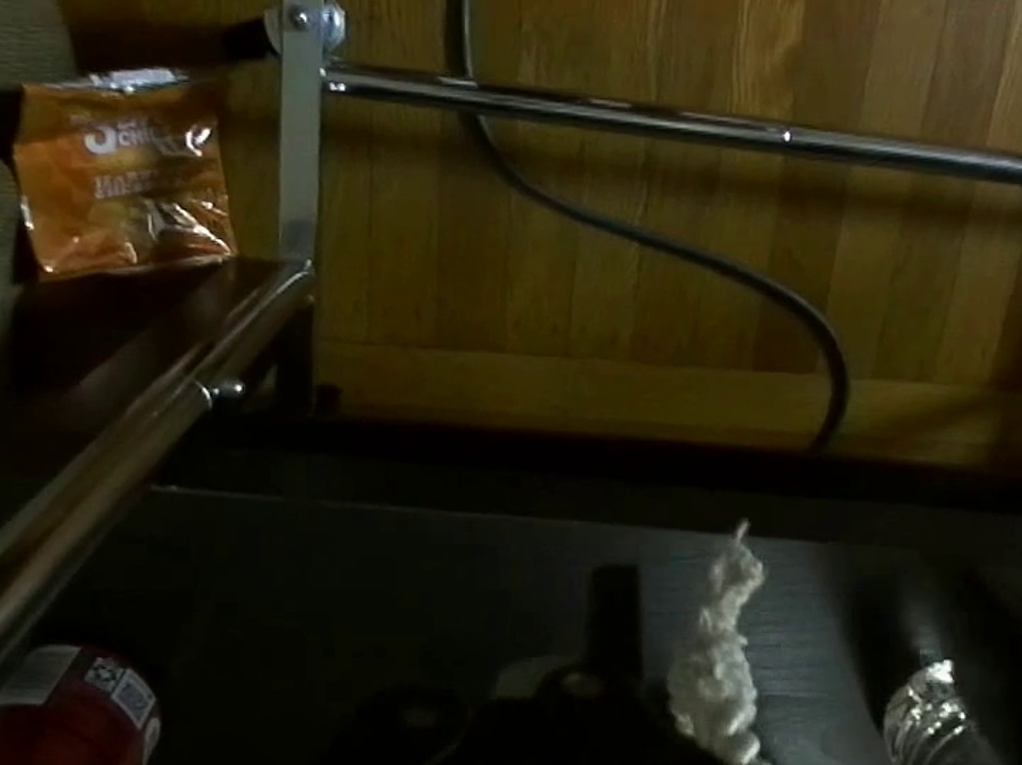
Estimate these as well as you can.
distance camera the top metal rod at (370,82)
about 27.2 inches
Before the grasp: does the orange chip bag fit within a 3 inches grip aperture? (yes/no)
no
Depth to the orange chip bag, please.
about 27.7 inches
